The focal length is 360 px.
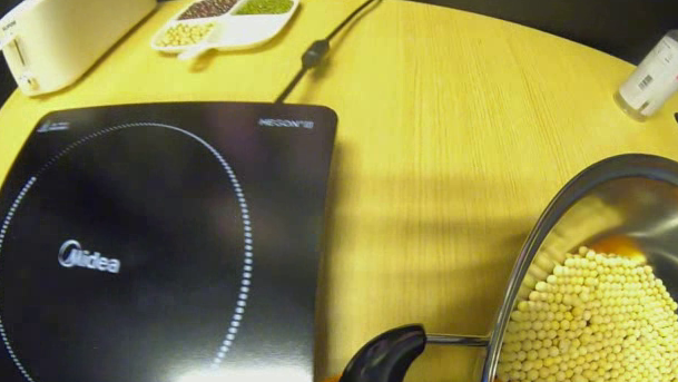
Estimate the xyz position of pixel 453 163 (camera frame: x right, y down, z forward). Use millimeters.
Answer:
(84, -25, 255)

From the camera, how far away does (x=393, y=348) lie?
0.112 metres

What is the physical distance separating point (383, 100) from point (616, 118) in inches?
10.55

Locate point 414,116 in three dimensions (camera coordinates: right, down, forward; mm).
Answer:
(59, -70, 280)

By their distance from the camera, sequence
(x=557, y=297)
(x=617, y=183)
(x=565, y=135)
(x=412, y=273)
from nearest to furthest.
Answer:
(x=617, y=183)
(x=557, y=297)
(x=412, y=273)
(x=565, y=135)

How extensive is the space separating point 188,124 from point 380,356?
185 millimetres

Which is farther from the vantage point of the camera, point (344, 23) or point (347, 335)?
point (344, 23)

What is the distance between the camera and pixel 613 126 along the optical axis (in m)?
0.295

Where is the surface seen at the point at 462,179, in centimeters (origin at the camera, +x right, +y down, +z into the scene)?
(8.9, -1.0, 24.6)

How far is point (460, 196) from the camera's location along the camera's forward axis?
238mm

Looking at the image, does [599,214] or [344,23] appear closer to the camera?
[599,214]

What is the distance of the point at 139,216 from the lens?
17.2 cm

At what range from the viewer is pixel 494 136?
27.3 centimetres

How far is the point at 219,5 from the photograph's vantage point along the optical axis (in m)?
0.364

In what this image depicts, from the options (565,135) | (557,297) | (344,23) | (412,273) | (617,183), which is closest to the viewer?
(617,183)

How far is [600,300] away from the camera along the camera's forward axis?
0.519 ft

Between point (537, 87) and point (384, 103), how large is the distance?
0.567 ft

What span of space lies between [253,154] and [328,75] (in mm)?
150

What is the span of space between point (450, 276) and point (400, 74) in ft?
0.701

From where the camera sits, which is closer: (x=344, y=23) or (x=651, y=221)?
(x=651, y=221)

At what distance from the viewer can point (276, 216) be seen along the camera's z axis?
0.175 metres

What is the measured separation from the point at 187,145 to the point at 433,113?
0.193 meters

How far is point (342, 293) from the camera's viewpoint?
19.8 cm
